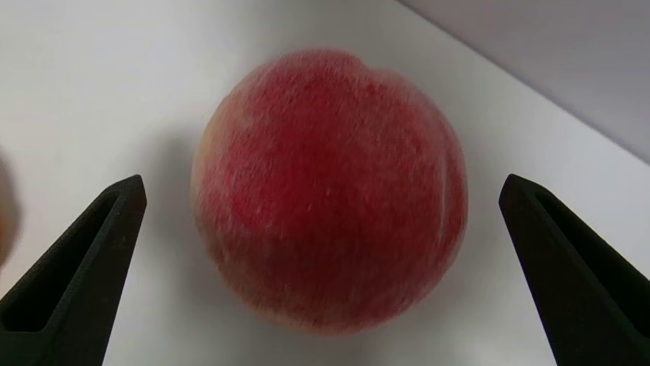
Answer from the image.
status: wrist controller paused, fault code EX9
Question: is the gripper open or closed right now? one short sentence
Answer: The gripper is open.

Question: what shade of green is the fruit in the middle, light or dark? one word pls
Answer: Red

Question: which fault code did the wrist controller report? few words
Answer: Fault code EX9

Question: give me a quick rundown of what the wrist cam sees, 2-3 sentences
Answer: A fuzzy red peach sits on a white surface, between two dark gripper fingers that come in from the lower corners. A blurry orange-tan object is just cut off at the left edge. The upper right corner shows a plain grayish area past a straight edge.

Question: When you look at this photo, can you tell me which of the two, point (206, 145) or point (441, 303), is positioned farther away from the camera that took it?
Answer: point (441, 303)

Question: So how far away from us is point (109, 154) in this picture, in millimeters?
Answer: 178 millimeters

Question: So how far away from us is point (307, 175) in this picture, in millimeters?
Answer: 95 millimeters

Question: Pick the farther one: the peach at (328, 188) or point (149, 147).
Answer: point (149, 147)

